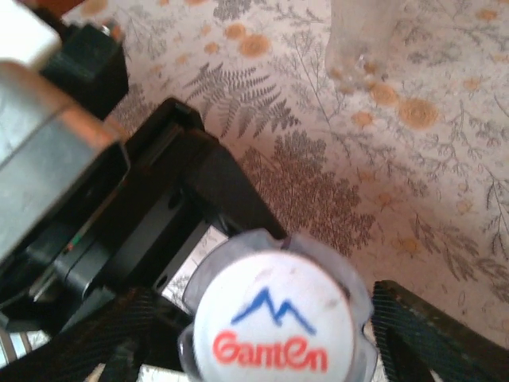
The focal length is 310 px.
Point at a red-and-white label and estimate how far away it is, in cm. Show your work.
Location: (292, 354)
Endpoints: (213, 346), (327, 356)
Span in pixels = sqrt((327 - 213)^2 + (356 - 346)^2) = 114 px
Physical span: about 2.3 cm
Depth = focal length * physical span / span in pixels = 310 * 2.3 / 114 = 6.3 cm
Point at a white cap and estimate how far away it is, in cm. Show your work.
Location: (273, 320)
Endpoints: (196, 315), (351, 315)
Span in pixels = 351 - 196 = 155 px
Physical span: about 3.2 cm
Depth = focal length * physical span / span in pixels = 310 * 3.2 / 155 = 6.4 cm
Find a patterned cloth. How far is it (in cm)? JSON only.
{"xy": [393, 173], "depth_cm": 29.8}
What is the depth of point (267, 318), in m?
0.062
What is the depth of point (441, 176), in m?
0.290
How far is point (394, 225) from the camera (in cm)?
27.8
